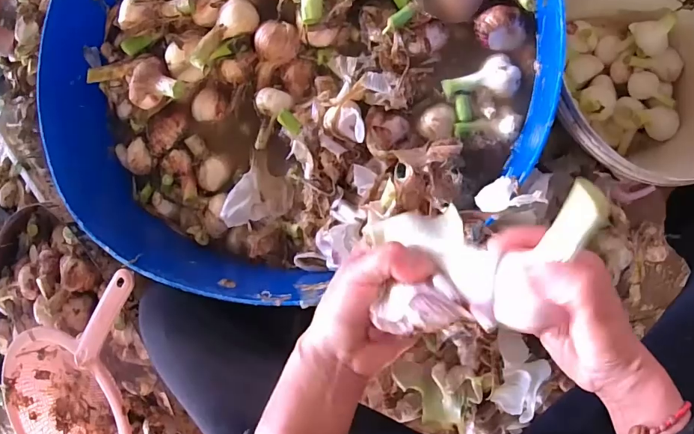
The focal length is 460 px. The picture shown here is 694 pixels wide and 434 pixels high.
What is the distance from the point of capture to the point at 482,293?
0.25 meters

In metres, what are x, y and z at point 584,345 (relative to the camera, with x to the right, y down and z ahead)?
(0.142, 0.077, 0.242)

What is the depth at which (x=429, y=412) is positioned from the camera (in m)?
0.57

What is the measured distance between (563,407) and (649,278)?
19.53 inches

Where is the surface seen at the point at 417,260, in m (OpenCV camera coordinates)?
(0.043, 0.027, 0.280)

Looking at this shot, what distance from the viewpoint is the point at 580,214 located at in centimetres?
22.5

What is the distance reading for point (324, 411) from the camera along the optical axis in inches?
11.33

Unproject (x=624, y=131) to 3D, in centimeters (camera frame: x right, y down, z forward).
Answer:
(45.1, -15.5, 65.6)

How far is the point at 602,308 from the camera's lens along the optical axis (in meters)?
0.23

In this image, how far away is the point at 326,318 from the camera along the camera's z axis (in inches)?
11.50

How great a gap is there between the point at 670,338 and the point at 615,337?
19.8cm

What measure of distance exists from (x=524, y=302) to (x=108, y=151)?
0.60 m

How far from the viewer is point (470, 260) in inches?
10.50

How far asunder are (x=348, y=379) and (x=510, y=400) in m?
0.29

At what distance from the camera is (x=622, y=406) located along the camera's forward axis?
0.797 feet

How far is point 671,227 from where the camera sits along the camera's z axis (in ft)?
1.61
